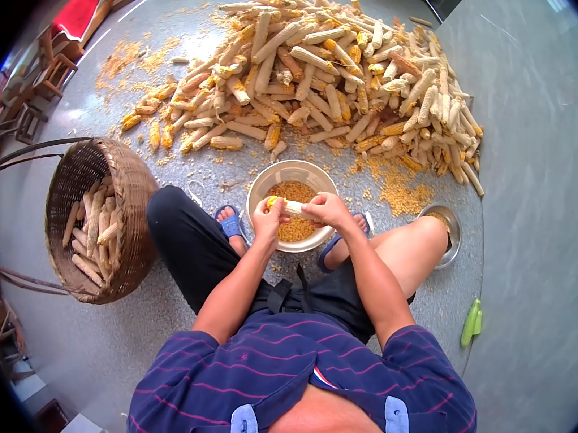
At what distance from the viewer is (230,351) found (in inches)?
10.37

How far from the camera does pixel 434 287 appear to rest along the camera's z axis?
0.856 meters

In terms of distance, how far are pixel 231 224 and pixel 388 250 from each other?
523 mm

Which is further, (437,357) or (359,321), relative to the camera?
(359,321)

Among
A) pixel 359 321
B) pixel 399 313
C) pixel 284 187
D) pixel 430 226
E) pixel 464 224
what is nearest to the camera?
pixel 399 313

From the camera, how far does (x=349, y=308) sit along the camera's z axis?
46.3 centimetres

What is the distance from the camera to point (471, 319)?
32.25 inches

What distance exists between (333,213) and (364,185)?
44.1 cm

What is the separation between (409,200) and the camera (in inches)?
33.74

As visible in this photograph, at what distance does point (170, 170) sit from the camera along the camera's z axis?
831mm

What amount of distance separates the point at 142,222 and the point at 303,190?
0.542 meters

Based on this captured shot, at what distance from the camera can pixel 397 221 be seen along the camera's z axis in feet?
2.824

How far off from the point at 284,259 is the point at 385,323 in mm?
505

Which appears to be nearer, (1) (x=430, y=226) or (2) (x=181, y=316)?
(1) (x=430, y=226)

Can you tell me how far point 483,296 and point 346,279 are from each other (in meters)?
1.067

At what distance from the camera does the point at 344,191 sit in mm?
847

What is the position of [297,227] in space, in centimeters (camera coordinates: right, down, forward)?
(3.0, 4.0, 78.1)

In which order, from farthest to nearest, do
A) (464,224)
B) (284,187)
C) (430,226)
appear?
(464,224), (284,187), (430,226)

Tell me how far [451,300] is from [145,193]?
1.364 m

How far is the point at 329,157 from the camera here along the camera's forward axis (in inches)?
33.63

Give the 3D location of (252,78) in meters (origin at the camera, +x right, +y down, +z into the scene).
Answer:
(-0.138, -0.484, 0.668)

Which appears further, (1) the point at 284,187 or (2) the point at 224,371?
(1) the point at 284,187

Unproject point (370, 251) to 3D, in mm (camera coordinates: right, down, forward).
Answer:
(165, 71, 427)
